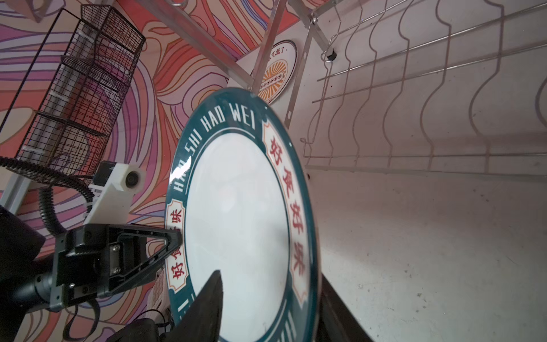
Prompt: I want to know how far the spot at pixel <129, 99> is from the camera.
Response: 57.0 centimetres

Prompt: I want to know how far the spot at pixel <485, 124> is from the camera.
Response: 19.1 centimetres

Prompt: I want to know how far the spot at pixel <256, 186> is from the camera.
Response: 12.7 centimetres

Prompt: I want to know how far the spot at pixel <388, 234> is from the camera.
Response: 22.2 centimetres

Prompt: I want to know how far the spot at pixel <412, 80> is from the camera.
Response: 25.2 centimetres

Prompt: I want to know how far the spot at pixel <222, 156> is from the camera.
Response: 15.6 centimetres

Prompt: The spot at pixel <412, 80> is how far from the spot at pixel <256, 186>?
Response: 26.6 centimetres

Prompt: Can you measure the spot at pixel <129, 99> to the spot at pixel <485, 124>?
Response: 74.2 centimetres

